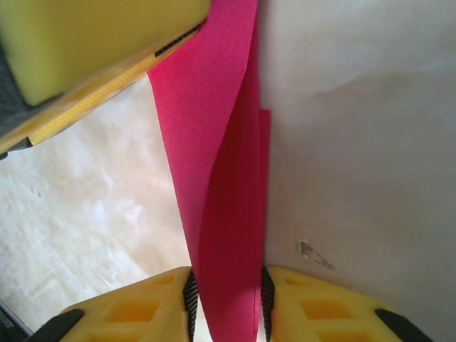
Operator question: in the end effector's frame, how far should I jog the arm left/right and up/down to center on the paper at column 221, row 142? To line the gripper up with the paper at column 221, row 142 in its own frame, it should move 3mm left and 44mm up.
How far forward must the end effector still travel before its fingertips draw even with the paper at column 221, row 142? The fingertips would draw even with the paper at column 221, row 142 after a forward move of 10mm.
